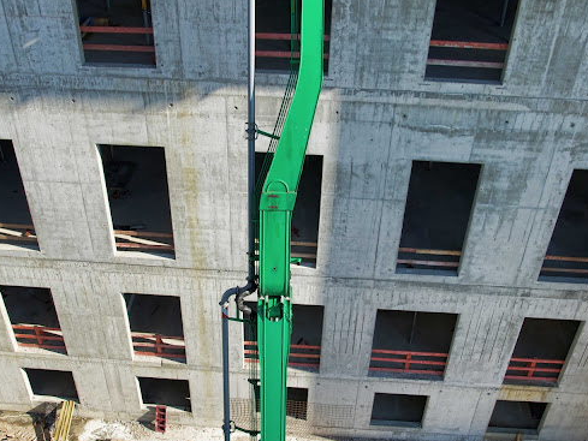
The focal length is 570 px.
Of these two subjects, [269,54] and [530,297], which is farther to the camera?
[530,297]

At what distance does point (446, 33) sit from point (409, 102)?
3.06 m

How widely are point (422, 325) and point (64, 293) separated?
969cm

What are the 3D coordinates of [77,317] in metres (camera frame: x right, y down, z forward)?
(-5.39, 2.42, 13.97)

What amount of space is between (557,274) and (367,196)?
515 centimetres

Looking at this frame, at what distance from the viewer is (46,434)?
50.6 ft

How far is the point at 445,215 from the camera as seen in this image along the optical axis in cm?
1510

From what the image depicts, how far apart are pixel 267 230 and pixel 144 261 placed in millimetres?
5834

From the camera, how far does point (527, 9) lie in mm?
9938

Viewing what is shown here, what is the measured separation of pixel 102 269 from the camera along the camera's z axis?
43.1 feet

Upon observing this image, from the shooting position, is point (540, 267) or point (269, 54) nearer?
point (269, 54)

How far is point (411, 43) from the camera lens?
33.6 feet

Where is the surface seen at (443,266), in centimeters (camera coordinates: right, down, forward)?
(357, 110, 1374)

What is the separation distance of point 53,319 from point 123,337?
2699mm

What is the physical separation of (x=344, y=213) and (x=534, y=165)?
3.86 metres

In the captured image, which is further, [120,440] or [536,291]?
[120,440]

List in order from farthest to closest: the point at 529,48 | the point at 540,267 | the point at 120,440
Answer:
the point at 120,440 > the point at 540,267 > the point at 529,48

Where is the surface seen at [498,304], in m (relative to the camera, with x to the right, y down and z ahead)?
(4.70, 1.94, 13.23)

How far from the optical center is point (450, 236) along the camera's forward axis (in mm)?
14305

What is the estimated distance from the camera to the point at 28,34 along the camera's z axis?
34.3 ft

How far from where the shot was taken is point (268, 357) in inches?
339

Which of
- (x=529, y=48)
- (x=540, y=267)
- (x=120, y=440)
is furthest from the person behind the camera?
(x=120, y=440)

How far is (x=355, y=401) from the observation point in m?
15.1
